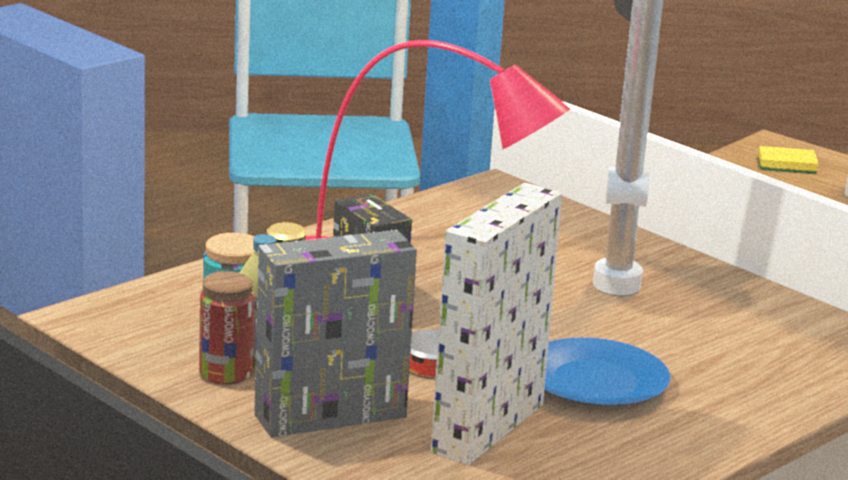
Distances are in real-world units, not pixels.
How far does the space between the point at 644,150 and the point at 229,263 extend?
0.616 m

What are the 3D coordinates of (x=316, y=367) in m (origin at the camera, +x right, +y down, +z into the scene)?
(-0.130, 0.155, 2.425)

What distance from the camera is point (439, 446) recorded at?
95.16 inches

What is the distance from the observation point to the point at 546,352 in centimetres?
252.6

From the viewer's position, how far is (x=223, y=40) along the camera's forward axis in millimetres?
6000

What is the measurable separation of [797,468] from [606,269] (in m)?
0.448

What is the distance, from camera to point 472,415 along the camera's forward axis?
2377 mm

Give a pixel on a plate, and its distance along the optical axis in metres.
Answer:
(603, 371), 2.649 metres

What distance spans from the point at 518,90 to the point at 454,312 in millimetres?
441

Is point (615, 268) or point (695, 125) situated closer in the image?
point (615, 268)

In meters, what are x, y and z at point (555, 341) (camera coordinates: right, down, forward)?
(0.177, 0.137, 2.695)

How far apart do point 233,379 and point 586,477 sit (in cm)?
47.8

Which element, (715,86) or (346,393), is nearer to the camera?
(346,393)

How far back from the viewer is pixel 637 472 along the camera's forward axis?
2412 mm

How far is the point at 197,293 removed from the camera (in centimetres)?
281.0

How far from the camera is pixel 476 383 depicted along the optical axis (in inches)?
93.08

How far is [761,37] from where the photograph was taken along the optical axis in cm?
614.8

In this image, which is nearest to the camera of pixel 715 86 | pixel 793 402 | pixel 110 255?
pixel 793 402
